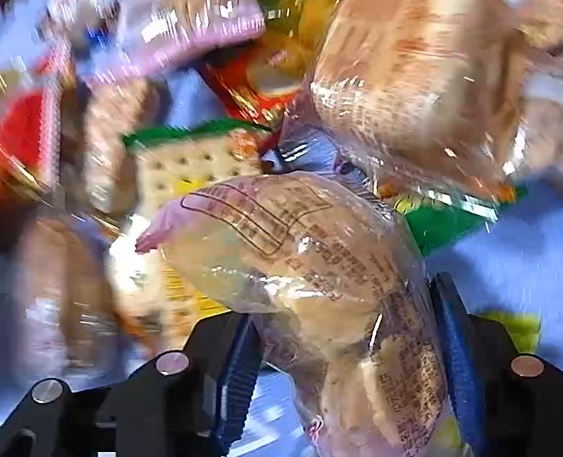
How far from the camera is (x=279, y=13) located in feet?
0.616

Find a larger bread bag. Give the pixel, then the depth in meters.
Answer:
[443,64], 0.114 meters

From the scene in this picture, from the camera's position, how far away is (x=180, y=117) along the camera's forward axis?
237mm

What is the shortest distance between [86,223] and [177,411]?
15.9 cm

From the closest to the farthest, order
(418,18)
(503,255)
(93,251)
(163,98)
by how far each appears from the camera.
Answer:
(418,18) < (503,255) < (93,251) < (163,98)

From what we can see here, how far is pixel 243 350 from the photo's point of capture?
0.094 m

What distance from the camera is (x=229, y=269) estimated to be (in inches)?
4.46

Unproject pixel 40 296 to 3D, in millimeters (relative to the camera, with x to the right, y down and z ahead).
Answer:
(-107, 33, 171)

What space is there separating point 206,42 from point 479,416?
15.8 cm

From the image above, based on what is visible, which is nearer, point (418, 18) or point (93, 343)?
point (418, 18)

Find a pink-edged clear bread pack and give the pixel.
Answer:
(322,270)

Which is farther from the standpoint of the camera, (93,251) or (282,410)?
(93,251)

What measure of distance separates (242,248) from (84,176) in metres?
0.142

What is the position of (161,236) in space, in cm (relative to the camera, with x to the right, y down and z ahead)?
(-3.4, 0.3, 12.3)

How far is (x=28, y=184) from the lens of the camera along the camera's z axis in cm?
20.2

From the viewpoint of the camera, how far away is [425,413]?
3.63 inches

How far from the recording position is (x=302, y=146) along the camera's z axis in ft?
0.617

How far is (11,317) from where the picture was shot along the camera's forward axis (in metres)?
0.232

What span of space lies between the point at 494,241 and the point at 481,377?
10.9 centimetres
